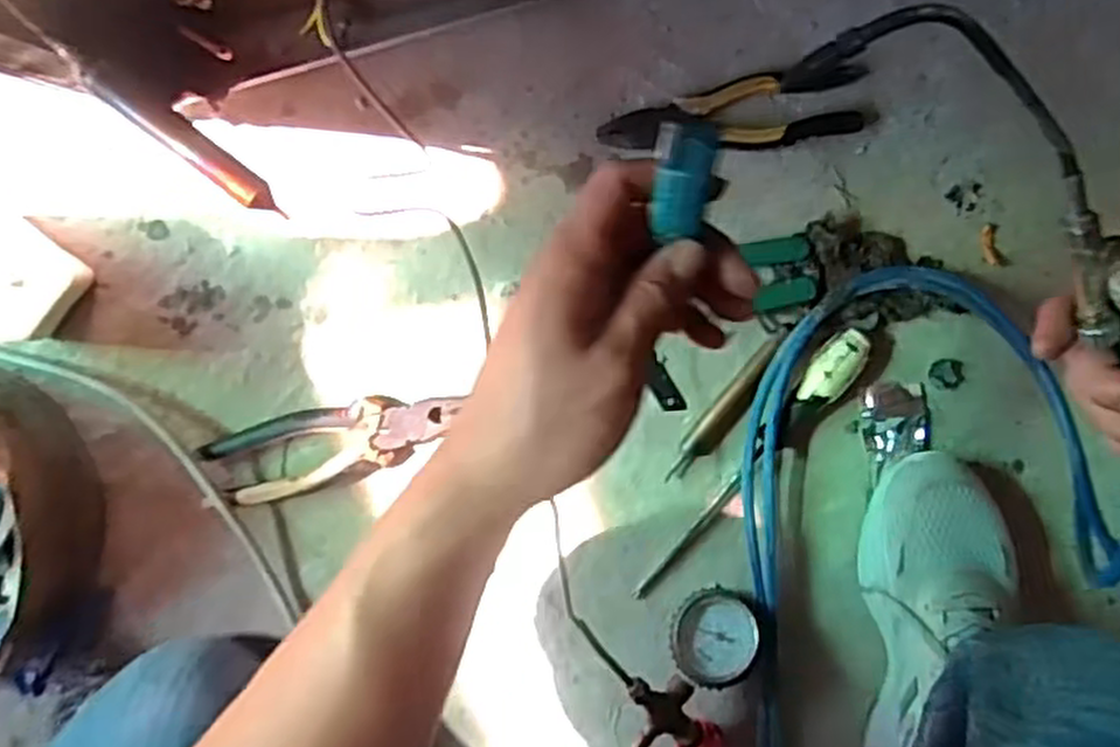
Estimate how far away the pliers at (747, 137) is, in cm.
64.4
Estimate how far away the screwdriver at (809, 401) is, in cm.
63.6
